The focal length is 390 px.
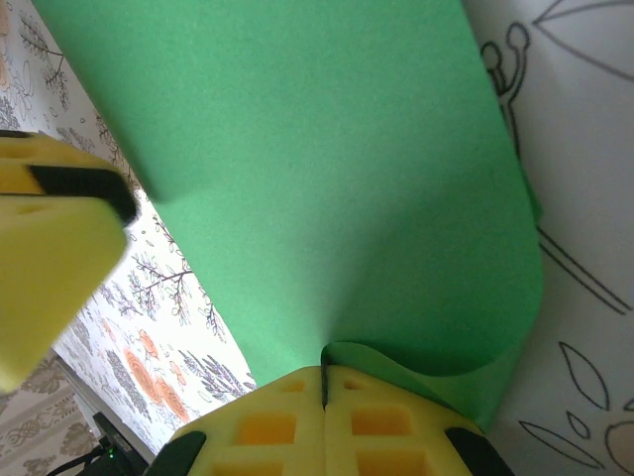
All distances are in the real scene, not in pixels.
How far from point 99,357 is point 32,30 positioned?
0.885 feet

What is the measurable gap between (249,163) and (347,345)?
42 millimetres

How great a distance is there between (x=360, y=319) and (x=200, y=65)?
5.6 cm

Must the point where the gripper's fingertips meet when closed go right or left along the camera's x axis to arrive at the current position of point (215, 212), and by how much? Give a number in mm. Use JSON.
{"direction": "left", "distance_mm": 26}

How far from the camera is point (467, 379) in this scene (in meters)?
0.06

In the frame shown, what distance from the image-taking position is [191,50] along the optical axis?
0.07 m

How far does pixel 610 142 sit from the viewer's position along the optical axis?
0.04 meters

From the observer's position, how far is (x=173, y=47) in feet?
0.24

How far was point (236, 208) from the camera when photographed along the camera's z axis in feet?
0.28

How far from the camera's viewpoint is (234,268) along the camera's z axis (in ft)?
0.32

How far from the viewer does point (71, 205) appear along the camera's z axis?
8.3cm

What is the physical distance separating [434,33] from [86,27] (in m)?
0.09

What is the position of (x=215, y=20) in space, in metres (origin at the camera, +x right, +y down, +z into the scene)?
(-0.018, -0.036, 0.064)

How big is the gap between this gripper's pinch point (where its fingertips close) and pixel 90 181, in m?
0.08

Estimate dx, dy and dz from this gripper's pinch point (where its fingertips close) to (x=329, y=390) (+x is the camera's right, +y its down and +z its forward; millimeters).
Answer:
(1, -5, -17)

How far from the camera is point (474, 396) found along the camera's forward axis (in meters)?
0.06

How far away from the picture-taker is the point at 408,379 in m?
0.07

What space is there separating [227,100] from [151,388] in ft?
0.73

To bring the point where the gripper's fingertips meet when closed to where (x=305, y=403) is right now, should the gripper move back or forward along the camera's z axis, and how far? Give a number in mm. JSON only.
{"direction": "back", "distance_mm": 22}

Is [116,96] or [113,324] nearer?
[116,96]

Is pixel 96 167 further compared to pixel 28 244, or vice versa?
pixel 96 167

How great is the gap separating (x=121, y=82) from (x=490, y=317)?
0.321 ft

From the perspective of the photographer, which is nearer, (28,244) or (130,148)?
(28,244)

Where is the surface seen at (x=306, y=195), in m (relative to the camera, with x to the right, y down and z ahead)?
(-0.002, -0.007, 0.069)

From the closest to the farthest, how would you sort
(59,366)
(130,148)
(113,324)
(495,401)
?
(495,401) < (130,148) < (113,324) < (59,366)

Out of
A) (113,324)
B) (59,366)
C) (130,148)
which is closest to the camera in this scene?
(130,148)

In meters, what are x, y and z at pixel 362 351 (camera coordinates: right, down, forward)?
(0.008, 0.023, 0.077)
